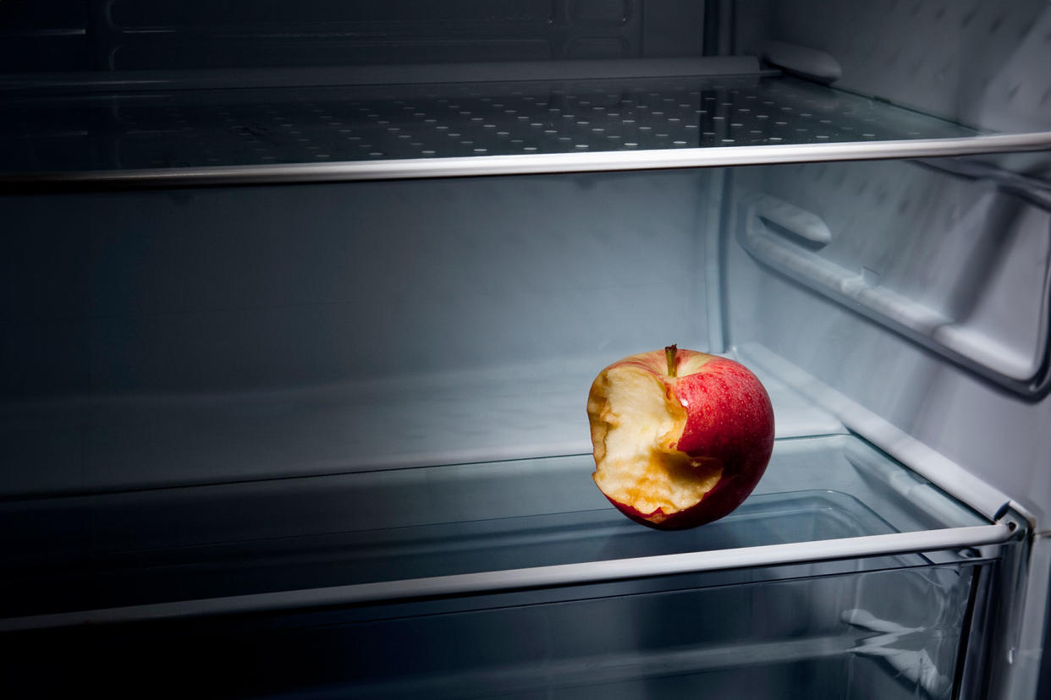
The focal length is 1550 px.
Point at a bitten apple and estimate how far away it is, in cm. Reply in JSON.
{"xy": [678, 435], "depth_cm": 63.0}
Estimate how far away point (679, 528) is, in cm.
64.8
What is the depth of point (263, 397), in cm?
74.9
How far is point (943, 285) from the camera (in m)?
0.67
